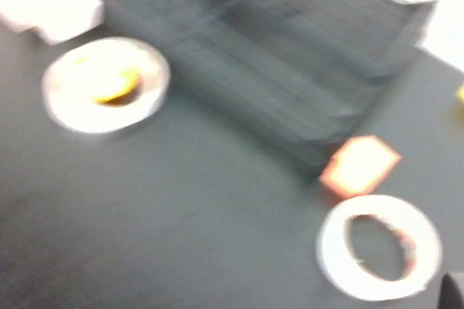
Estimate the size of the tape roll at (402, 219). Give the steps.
True span ~ 9.7 cm
Edges: (379, 195), (379, 300)
Span in the image = 300 - 195 = 105 px
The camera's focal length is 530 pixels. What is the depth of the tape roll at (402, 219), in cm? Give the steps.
Distance from the camera = focal length * true span / span in the image = 530 * 9.7 / 105 = 49.0 cm
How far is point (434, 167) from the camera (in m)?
0.55
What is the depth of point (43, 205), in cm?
42.5
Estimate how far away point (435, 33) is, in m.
0.66
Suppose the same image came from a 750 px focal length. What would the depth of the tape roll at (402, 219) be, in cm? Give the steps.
Distance from the camera = focal length * true span / span in the image = 750 * 9.7 / 105 = 69.3 cm
